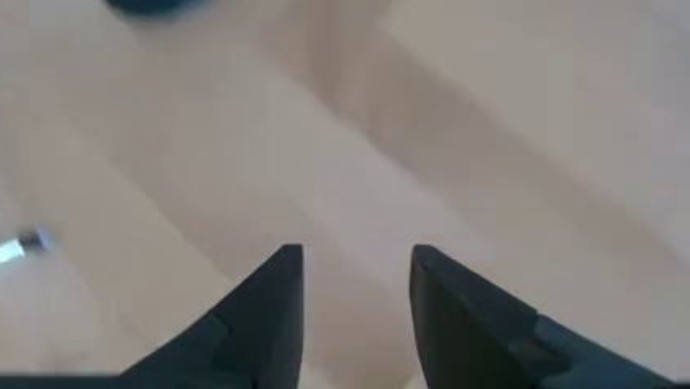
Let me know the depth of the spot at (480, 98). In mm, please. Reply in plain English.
The spot at (480, 98) sits 253 millimetres from the camera.
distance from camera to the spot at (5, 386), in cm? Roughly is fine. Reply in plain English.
The camera is separated from the spot at (5, 386) by 3 centimetres.
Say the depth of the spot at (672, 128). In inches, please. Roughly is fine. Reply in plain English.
From the lens, the spot at (672, 128) is about 10 inches away.
